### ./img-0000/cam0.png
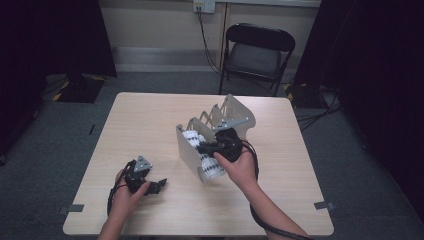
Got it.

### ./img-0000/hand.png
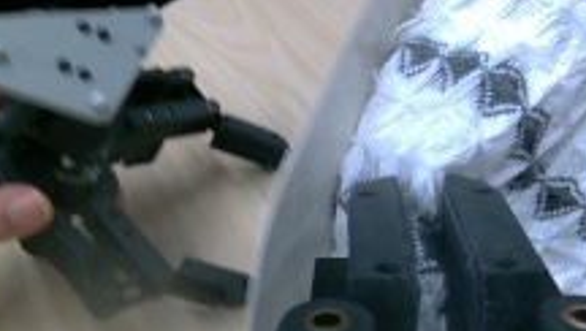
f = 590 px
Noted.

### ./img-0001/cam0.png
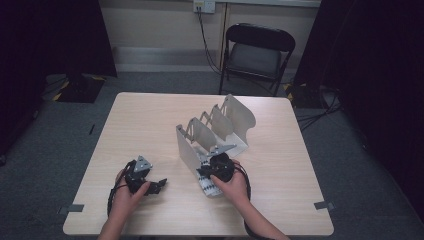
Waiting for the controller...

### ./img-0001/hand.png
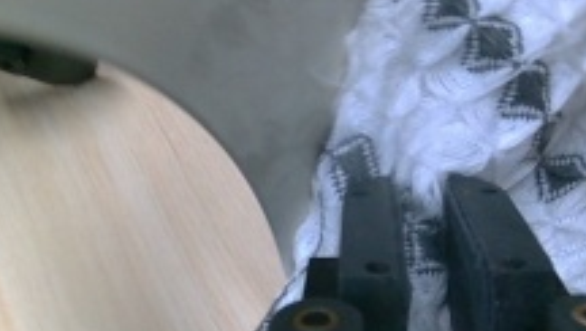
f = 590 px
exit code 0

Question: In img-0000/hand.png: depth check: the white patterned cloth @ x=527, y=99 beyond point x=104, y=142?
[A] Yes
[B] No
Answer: [B] No

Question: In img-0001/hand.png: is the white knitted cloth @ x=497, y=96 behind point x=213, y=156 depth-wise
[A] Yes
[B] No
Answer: [B] No

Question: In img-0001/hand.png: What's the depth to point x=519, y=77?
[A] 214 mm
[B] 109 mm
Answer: [B] 109 mm

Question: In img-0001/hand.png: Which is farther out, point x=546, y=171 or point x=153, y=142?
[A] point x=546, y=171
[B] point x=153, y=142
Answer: [B] point x=153, y=142

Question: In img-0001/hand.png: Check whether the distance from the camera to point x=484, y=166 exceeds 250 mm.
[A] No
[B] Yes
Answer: [A] No

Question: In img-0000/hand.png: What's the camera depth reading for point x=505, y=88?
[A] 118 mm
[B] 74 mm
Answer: [A] 118 mm

